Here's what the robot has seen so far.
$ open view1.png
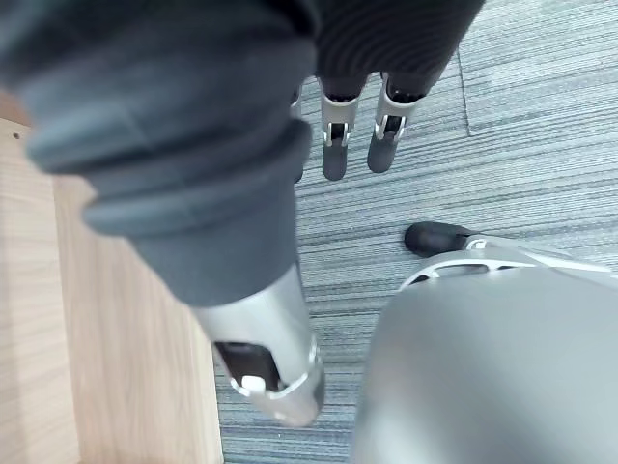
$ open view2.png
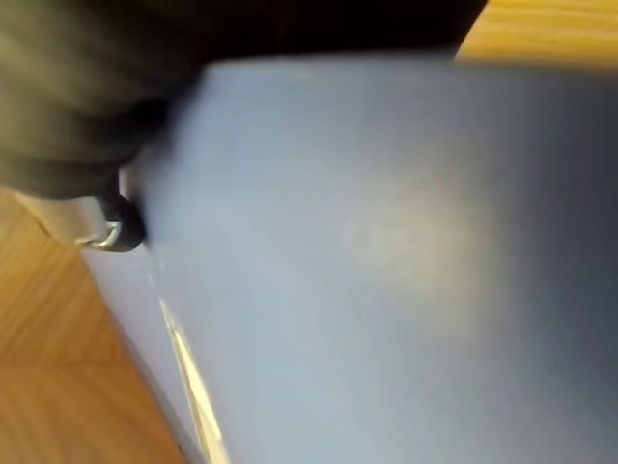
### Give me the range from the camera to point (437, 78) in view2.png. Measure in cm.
3.0 cm

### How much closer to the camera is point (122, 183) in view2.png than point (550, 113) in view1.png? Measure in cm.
37.2 cm

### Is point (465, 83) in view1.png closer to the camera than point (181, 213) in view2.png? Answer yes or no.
no

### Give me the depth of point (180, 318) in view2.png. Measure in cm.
12.5 cm

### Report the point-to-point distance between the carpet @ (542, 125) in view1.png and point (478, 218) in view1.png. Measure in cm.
18.7 cm

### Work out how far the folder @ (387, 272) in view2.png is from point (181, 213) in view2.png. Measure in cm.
7.2 cm

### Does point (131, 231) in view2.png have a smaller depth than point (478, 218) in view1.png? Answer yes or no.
yes

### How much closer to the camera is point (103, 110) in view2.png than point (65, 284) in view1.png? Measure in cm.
65.8 cm

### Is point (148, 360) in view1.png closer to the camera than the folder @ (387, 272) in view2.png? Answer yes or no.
no

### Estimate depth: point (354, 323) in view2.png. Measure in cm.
5.0 cm

